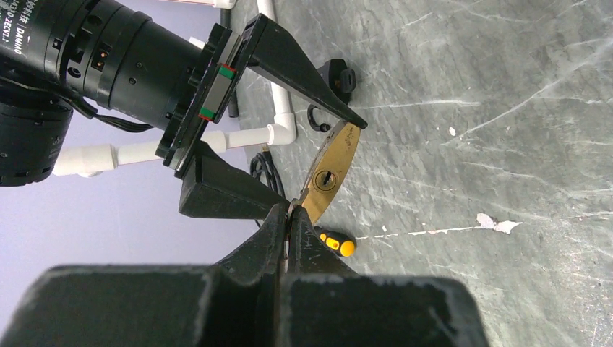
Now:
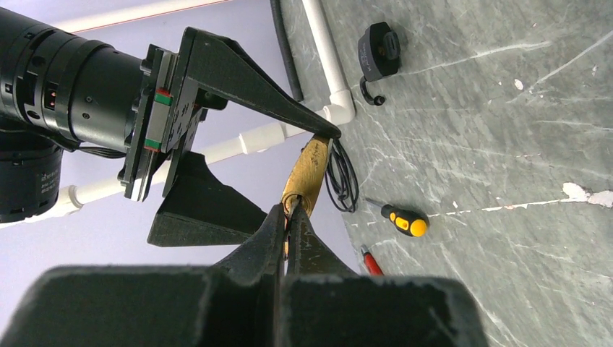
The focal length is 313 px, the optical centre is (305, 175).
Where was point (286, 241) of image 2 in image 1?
on the gripper
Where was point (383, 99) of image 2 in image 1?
[329, 127]
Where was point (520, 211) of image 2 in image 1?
[440, 235]
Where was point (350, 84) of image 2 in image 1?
[295, 109]
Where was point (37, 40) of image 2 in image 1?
moved
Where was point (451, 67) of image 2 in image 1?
[398, 109]
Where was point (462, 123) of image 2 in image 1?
[400, 157]
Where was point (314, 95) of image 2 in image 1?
[252, 113]
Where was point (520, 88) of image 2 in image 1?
[453, 134]
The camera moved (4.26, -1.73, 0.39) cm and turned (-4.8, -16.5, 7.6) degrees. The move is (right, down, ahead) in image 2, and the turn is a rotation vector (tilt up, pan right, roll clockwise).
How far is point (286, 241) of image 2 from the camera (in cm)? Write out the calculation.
Same point in image 1: it moves with the camera, so can't triangulate
Depth ≈ 10.5 cm
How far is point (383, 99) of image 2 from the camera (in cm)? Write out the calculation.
Same point in image 1: (329, 127)
Lens distortion: small
Corrected for the turn = (329, 127) rotated by (4.8, 16.5, -7.6) degrees = (416, 86)
Disparity in x = 416 - 383 = 33 px
Pixels from centre = 416 - 305 = 111 px
Depth = (focal length * move right - pixels from centre * move ahead) / disparity = (313 * 4.26 - 111 * 0.39) / 33 = (1333.38 - 43.29) / 33 = 1290.09 / 33 = 39.1 cm
